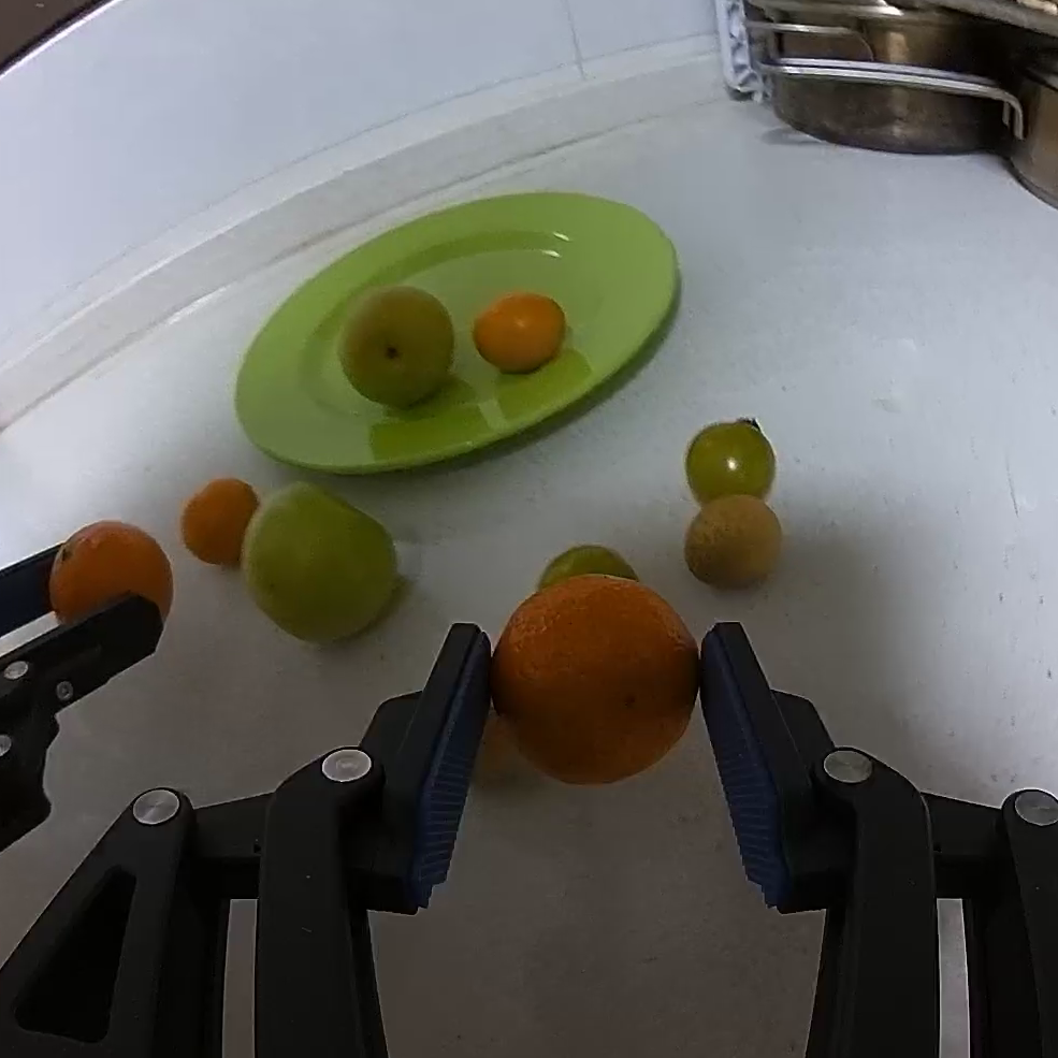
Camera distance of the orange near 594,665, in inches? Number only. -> 4.3
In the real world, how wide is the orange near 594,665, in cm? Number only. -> 3.7
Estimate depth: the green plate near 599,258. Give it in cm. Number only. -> 31.6
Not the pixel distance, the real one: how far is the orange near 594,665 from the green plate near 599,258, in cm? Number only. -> 24.7
